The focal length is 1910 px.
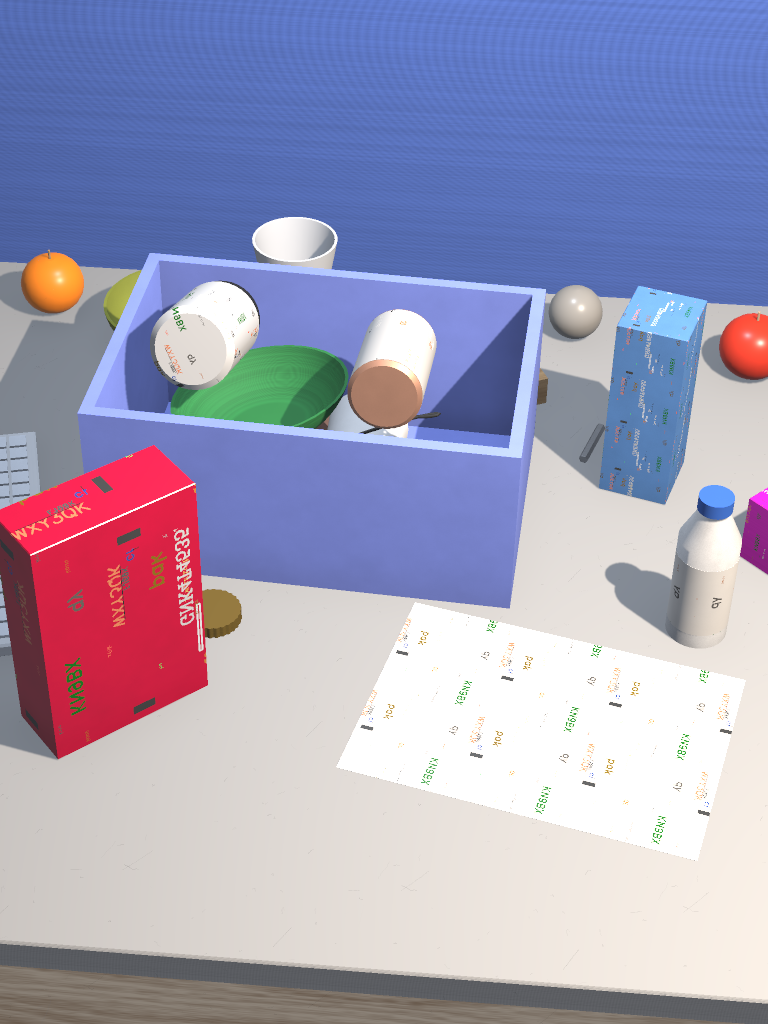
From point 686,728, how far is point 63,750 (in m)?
0.513

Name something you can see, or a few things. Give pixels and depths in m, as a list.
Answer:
- cap [220, 613]: 1.674 m
- ball [575, 312]: 1.988 m

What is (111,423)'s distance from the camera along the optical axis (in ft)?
5.358

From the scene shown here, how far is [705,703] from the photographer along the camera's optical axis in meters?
1.614

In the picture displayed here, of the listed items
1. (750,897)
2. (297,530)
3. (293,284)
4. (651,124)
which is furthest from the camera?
(651,124)

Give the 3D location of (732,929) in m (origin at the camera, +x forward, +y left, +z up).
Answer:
(1.432, -0.261, -0.313)

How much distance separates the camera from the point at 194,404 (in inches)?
69.80

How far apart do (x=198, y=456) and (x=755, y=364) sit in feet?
2.035

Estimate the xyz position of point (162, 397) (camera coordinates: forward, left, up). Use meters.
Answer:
(1.896, 0.220, 0.114)

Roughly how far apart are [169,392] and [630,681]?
57.7 cm

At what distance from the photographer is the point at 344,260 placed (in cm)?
241.5

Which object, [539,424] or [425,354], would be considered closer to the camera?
[425,354]

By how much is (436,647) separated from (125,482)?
33.6cm

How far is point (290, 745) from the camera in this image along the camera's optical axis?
5.150 ft

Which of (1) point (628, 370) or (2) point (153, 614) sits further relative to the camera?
(1) point (628, 370)

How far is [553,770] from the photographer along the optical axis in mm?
1553

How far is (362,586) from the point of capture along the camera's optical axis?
1.710 metres

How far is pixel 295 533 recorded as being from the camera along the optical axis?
1682 millimetres
